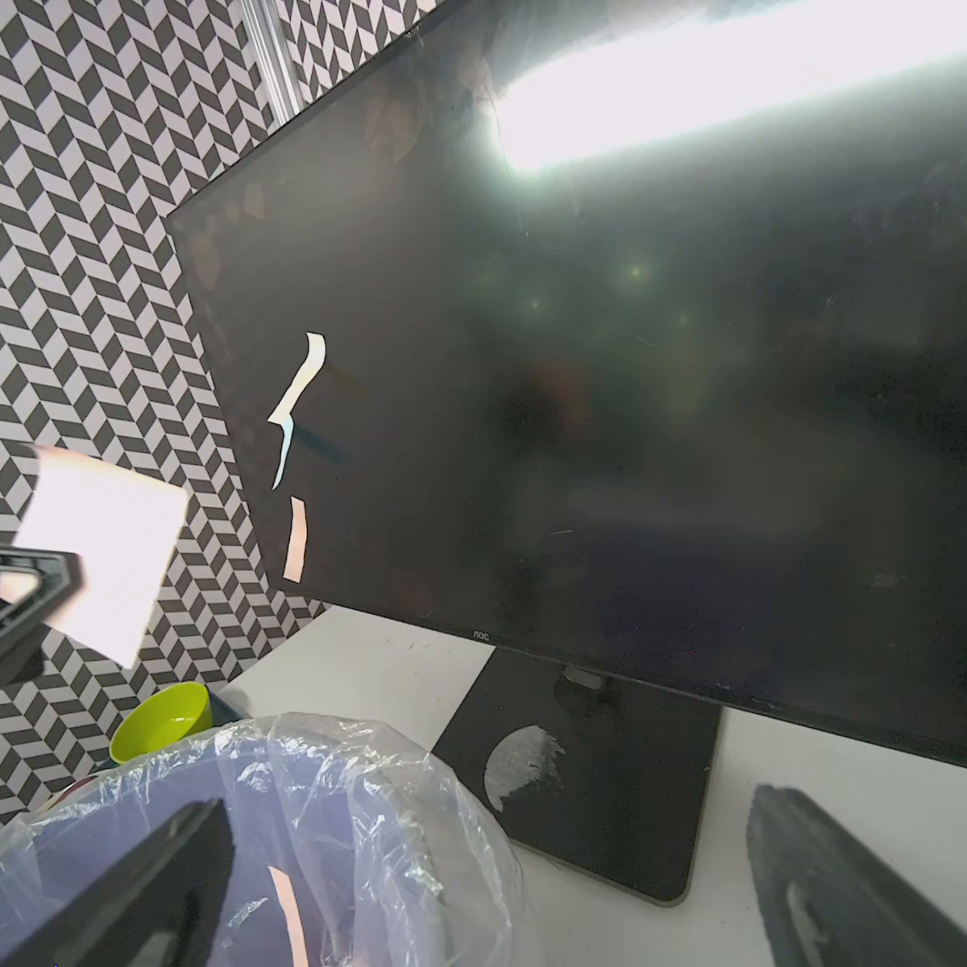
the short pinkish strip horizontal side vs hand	left
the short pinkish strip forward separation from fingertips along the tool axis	0.379 metres
